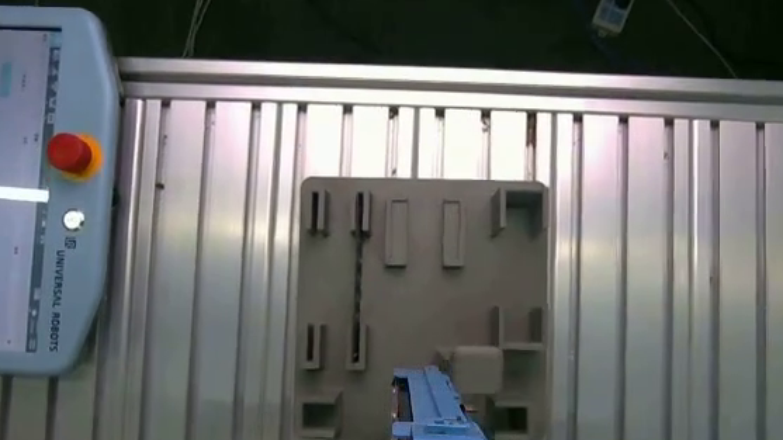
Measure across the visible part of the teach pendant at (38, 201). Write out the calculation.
Actual size ≈ 29.6 cm
Edges: (38, 7), (38, 376)
Size in pixels = 376 − 7 = 369 px
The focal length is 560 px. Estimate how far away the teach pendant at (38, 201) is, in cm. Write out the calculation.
Distance = focal length × actual size / size in pixels = 560 × 29.6 / 369 = 44.9 cm
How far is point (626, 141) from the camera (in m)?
0.485
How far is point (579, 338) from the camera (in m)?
0.469
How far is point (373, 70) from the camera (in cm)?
48.5
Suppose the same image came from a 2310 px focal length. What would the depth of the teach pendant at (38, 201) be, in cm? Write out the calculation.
Distance = focal length × actual size / size in pixels = 2310 × 29.6 / 369 = 185.3 cm
